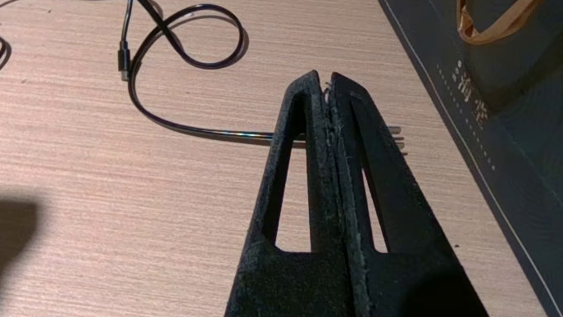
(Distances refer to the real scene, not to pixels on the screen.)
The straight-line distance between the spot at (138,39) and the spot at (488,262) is 0.284 m.
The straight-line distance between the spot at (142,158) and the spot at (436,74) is 0.200 m.
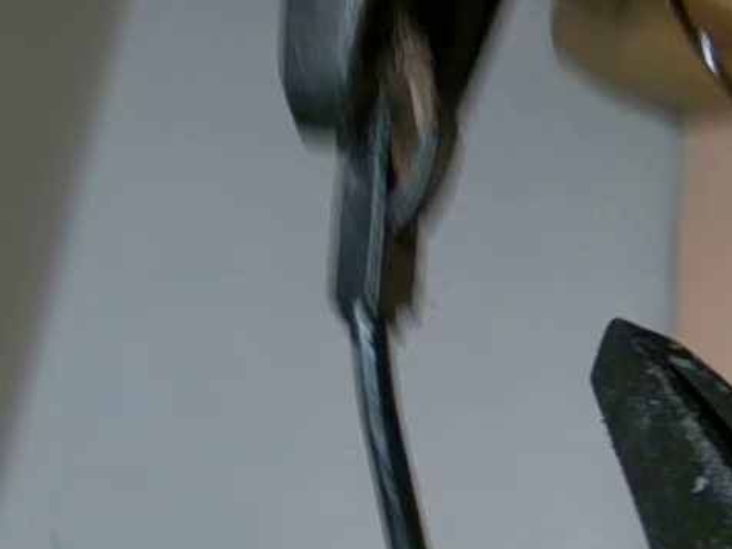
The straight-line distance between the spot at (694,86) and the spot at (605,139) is 0.055 m.
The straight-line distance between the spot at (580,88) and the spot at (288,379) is 0.285 m.
